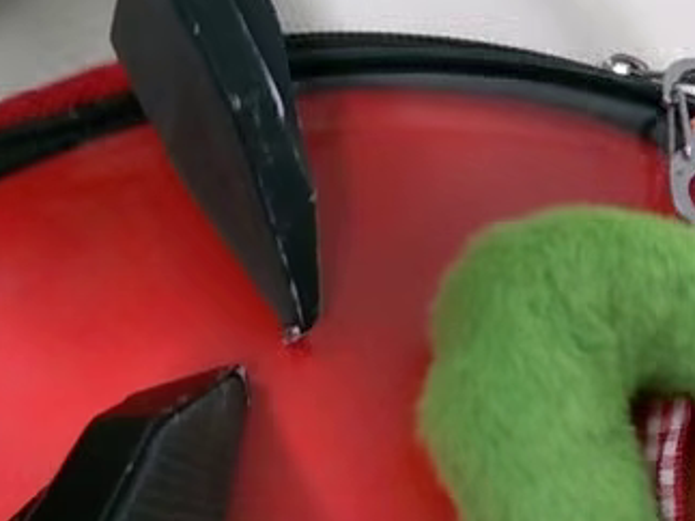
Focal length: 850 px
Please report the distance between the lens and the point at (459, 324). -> 9.5 cm
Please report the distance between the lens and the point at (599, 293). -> 9.4 cm
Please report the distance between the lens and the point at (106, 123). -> 11.6 cm
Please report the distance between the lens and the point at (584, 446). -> 9.3 cm
